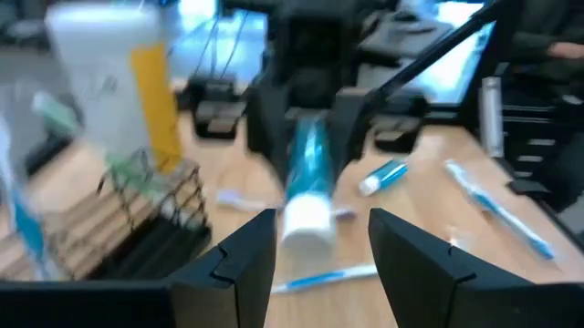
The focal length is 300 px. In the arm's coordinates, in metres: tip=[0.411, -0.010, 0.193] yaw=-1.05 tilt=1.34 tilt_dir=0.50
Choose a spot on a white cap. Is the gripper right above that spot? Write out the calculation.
White cap: pixel (306, 223)
Spot straight below the gripper: (321, 221)
Error right in the image: about -0.005 m
Error up in the image: about -0.001 m
Image right, in the arm's axes = (cos(yaw), sin(yaw)) = (cos(-1.05), sin(-1.05)) = (0.498, -0.867)
Image up, in the arm's axes = (-sin(yaw), cos(yaw)) = (0.867, 0.498)
Move = error right * image right + error up * image up = -0.005 * (0.498, -0.867) + (-0.001) * (0.867, 0.498) = (-0.003, 0.004) m
Target = tip + move = (0.411, -0.010) + (-0.003, 0.004) = (0.408, -0.006) m
Length of the move = sqrt((-0.003)^2 + 0.004^2) = 0.005 m
Lined up (within 0.02 m)? 0.005 < 0.02, so yes
